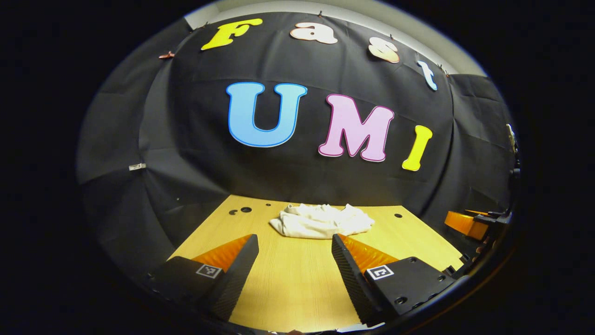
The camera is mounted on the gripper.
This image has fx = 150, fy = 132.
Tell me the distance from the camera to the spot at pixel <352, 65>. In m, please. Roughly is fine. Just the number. 0.41
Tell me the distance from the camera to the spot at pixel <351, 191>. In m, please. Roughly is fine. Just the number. 0.63
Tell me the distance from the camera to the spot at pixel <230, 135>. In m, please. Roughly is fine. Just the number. 0.53
